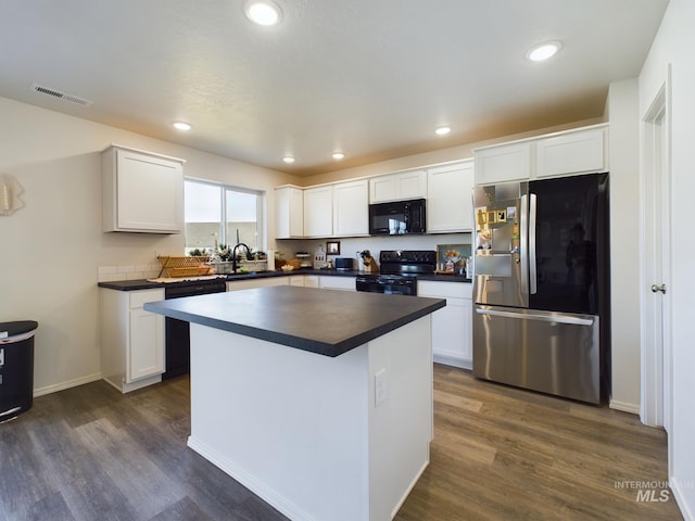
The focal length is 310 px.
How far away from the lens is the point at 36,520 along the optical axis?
1.43 m

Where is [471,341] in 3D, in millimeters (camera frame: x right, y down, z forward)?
(1231, 801, 3098)

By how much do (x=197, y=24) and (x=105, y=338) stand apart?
2841 millimetres

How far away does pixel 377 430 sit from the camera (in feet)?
4.14

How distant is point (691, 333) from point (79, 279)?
4.30m

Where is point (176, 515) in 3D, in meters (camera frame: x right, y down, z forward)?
(-0.79, 1.18, 1.45)

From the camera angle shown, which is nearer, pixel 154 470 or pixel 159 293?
pixel 154 470

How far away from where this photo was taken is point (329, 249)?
4961 millimetres

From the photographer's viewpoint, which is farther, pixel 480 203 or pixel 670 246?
pixel 480 203

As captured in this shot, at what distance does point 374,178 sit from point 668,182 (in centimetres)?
287

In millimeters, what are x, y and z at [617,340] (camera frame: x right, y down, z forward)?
(2043, 604, 2369)

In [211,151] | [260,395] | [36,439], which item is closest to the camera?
[260,395]

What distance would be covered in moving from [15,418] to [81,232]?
1.56 metres

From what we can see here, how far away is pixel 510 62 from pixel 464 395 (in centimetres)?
253

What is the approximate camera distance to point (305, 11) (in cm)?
163

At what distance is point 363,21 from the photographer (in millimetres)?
1717

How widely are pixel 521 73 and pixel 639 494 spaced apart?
2.58 m

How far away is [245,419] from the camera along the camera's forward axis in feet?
5.39

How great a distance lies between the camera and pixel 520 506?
1478 mm

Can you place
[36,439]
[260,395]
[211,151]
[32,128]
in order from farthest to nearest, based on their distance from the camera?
1. [211,151]
2. [32,128]
3. [36,439]
4. [260,395]

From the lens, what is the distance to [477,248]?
2885 mm

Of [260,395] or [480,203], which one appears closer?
[260,395]

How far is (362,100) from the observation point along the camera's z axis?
8.56 feet
